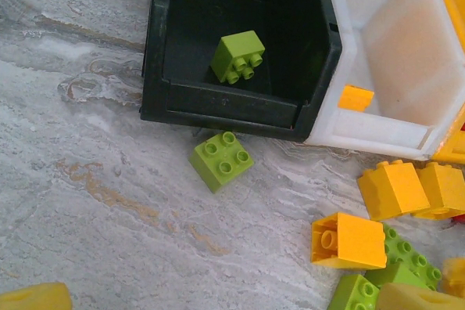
Which side of the image has the orange-yellow brick at (348, 241) in it, right or left? right
When packing items in order from the camera's right side to its left side, would the gripper be packed after the orange-yellow brick at (348, 241)? yes
